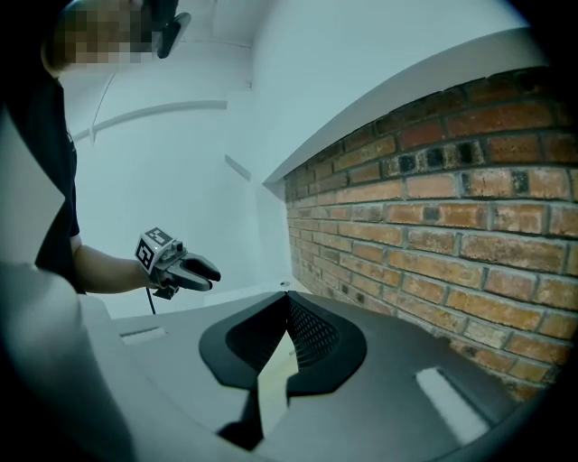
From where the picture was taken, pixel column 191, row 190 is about 798 mm away.
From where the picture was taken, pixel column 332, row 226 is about 523 mm away.
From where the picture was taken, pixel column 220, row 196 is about 880 mm away.
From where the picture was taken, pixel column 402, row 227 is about 280 mm away.
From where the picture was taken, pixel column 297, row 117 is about 355 mm away.
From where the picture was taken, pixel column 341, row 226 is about 478 mm away.
